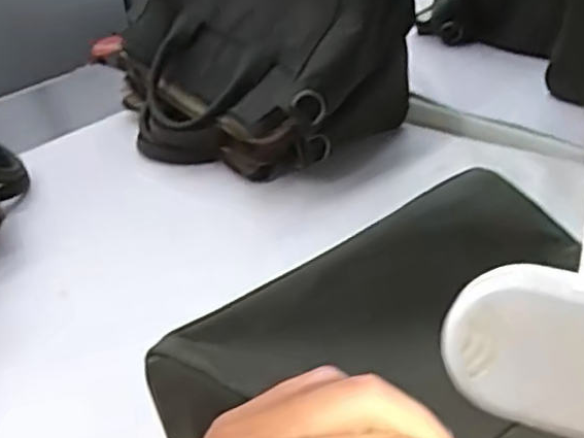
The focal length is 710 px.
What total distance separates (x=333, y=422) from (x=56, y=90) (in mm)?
848

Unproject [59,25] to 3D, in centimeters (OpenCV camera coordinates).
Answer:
(-40.8, -33.8, 125.4)

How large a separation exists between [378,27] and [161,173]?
0.244 metres

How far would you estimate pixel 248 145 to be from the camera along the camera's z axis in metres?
0.638

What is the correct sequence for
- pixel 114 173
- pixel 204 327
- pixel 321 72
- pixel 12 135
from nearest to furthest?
pixel 204 327 → pixel 321 72 → pixel 114 173 → pixel 12 135

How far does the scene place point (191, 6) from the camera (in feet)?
2.440

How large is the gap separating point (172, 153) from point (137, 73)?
0.130m

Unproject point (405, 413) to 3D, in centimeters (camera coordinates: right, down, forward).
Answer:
(3.3, 5.7, 20.7)

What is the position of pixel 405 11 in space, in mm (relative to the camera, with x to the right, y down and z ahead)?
(106, -193, 673)

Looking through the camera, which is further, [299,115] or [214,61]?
[214,61]

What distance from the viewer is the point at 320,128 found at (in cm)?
62.1

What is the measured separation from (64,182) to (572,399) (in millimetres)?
633

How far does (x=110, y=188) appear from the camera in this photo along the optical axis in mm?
667

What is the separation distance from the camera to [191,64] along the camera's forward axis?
747mm

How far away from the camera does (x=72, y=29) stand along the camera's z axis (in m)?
1.247

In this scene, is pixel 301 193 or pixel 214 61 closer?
pixel 301 193

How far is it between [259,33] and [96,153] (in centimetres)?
20.0

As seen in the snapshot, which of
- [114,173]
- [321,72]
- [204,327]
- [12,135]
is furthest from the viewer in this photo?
[12,135]

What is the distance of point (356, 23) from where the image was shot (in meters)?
0.624

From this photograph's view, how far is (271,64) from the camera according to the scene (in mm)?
665

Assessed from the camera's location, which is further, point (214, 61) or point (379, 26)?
point (214, 61)

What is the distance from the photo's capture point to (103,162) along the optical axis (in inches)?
27.49

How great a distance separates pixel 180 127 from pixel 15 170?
0.512 feet
